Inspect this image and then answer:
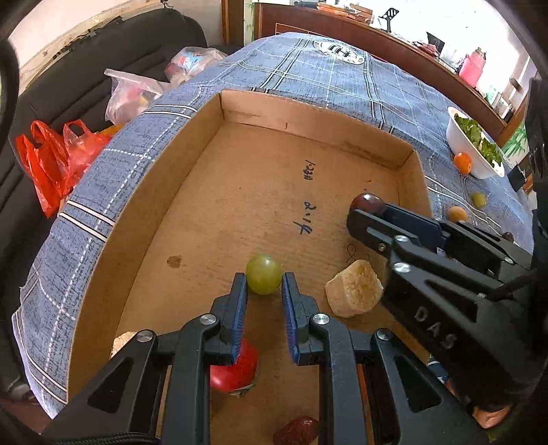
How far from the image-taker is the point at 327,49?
13.31 inches

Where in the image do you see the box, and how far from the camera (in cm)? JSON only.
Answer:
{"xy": [407, 161], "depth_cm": 16.9}

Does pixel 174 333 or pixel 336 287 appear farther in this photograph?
pixel 336 287

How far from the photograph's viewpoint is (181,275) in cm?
13.2

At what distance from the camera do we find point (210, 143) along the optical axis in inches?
7.33

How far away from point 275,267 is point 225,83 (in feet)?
0.810

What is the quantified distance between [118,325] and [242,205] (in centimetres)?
13.0

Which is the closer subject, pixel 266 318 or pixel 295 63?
pixel 266 318

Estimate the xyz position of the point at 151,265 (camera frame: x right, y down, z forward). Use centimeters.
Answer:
(-8.0, 2.9, 13.3)

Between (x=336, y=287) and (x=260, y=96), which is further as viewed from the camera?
(x=260, y=96)

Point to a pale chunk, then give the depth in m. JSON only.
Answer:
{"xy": [354, 291], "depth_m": 0.107}

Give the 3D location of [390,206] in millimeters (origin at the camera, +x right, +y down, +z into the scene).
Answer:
(91, -13, 132)

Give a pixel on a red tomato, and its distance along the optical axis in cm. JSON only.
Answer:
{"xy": [236, 372], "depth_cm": 8.5}

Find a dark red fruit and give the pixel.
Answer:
(297, 435)

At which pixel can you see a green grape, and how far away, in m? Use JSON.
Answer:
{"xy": [264, 274], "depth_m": 0.115}

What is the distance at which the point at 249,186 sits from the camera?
16.6 cm

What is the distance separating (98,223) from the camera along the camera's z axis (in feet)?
0.442

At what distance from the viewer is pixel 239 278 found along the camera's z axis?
0.112 metres

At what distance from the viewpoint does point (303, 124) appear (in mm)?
187

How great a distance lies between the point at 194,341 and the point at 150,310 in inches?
3.03

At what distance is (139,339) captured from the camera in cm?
6.2

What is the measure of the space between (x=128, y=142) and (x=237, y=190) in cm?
13.7
